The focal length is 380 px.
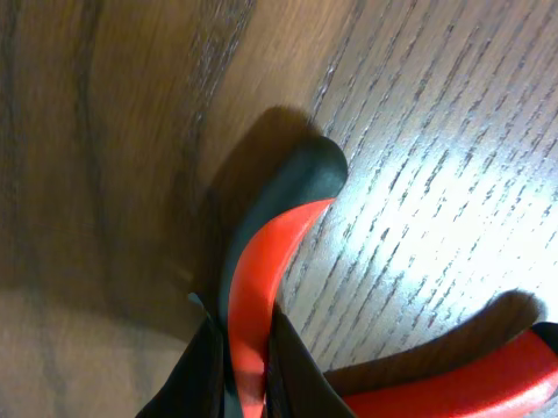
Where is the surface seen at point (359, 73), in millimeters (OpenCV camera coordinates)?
(15, -26, 73)

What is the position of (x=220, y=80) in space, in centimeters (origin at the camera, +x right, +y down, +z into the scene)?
(-1.1, -2.5, 7.1)

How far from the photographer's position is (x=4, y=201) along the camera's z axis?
0.252 feet

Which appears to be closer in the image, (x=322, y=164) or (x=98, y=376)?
(x=322, y=164)

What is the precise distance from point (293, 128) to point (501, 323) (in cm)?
7.4

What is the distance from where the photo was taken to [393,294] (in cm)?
9.5

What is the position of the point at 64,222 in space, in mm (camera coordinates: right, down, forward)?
(-48, 3, 80)

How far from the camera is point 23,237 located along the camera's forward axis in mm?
81

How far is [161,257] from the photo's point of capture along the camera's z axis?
86 mm

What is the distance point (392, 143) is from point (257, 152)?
0.090ft

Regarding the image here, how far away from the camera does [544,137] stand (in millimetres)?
81

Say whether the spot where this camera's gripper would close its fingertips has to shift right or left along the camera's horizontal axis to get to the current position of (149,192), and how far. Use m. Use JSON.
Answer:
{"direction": "left", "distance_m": 0.018}

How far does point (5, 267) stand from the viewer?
8.4 cm

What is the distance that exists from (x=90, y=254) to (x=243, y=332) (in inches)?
1.57

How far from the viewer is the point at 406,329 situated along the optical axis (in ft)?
0.326

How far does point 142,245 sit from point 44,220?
0.022 m

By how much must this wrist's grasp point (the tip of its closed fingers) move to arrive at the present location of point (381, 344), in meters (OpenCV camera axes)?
(0.036, 0.001, 0.007)

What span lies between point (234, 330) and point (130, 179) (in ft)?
0.133

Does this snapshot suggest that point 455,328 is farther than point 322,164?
Yes

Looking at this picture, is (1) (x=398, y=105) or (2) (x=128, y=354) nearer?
(1) (x=398, y=105)

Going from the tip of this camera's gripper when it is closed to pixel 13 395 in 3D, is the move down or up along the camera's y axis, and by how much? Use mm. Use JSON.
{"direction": "down", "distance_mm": 19}

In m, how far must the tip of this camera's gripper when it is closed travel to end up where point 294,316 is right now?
0.016

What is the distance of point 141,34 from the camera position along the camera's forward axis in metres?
0.067

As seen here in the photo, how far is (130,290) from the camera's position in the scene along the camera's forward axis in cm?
8.9
